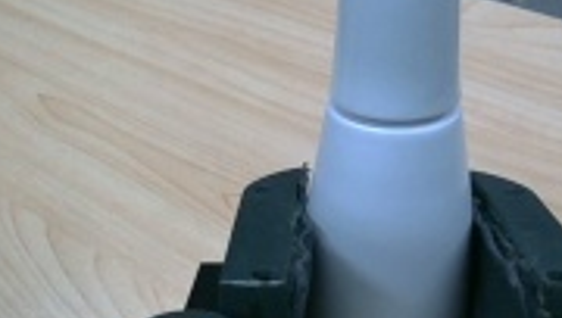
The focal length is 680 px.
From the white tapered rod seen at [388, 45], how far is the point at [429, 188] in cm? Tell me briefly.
Roughly 1.9cm.
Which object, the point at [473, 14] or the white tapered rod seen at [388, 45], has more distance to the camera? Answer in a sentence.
It's the point at [473, 14].
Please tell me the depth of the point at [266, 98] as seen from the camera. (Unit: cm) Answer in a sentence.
It's about 32.4cm away.
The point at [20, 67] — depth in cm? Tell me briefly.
Around 36.4cm.
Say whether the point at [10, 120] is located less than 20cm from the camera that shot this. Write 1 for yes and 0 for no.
0
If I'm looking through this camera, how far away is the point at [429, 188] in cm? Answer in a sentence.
I'd say 8.5cm.
